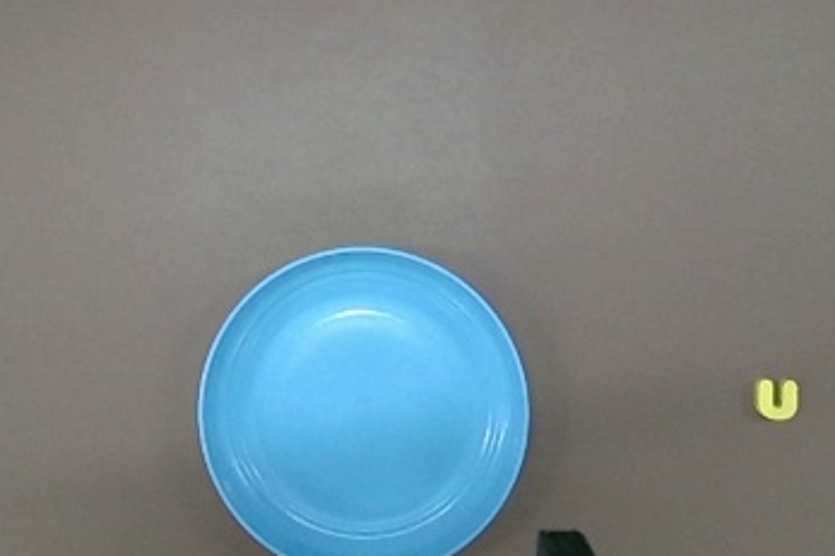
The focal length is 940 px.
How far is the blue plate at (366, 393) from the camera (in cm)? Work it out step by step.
True size ≈ 19.7 cm
Edge pixels: (200, 413), (528, 413)
Size in the image = 528 − 200 = 328 px
Depth = focal length × true size ÷ size in the image = 940 × 19.7 ÷ 328 = 56.5 cm
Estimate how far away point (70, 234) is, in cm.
59.9
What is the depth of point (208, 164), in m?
0.596
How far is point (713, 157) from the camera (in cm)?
57.9
